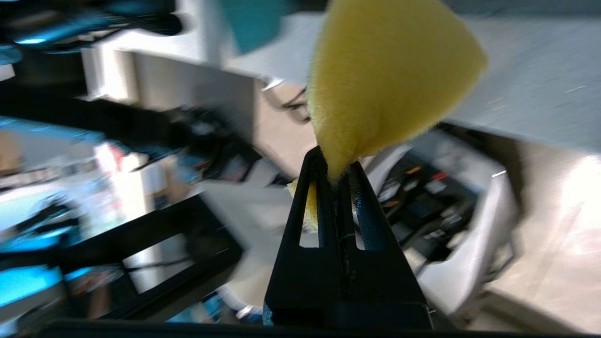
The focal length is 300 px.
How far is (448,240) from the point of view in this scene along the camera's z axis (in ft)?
3.544

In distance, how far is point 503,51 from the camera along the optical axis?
0.897 ft

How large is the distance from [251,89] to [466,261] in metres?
1.525

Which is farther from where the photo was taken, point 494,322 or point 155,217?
point 494,322

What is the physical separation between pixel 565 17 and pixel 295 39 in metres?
0.310

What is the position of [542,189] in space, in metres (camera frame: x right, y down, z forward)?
(0.771, 0.066, 0.956)

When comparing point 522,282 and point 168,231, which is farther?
point 522,282

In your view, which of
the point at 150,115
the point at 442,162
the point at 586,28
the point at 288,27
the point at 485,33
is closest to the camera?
the point at 586,28

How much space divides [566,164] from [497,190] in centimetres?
26.6

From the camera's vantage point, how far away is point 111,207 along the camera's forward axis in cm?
148.8

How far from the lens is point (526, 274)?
3.408 feet

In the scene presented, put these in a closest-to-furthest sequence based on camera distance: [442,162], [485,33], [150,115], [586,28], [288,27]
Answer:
[586,28] < [485,33] < [288,27] < [150,115] < [442,162]

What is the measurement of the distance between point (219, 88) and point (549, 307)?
2.129 meters

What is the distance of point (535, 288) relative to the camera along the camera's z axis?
102.9cm

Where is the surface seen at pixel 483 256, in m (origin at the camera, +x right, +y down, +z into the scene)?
(0.558, 0.269, 0.920)

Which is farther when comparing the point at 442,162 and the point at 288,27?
the point at 442,162

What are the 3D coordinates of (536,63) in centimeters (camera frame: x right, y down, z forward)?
(20.3, -9.1, 25.8)

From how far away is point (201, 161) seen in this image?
2.143 feet

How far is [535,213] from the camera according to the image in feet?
3.229

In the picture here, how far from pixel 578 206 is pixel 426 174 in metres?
0.441

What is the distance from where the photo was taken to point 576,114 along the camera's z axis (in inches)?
9.71

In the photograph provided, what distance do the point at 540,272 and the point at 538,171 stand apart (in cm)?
35.2

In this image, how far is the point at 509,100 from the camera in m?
0.278
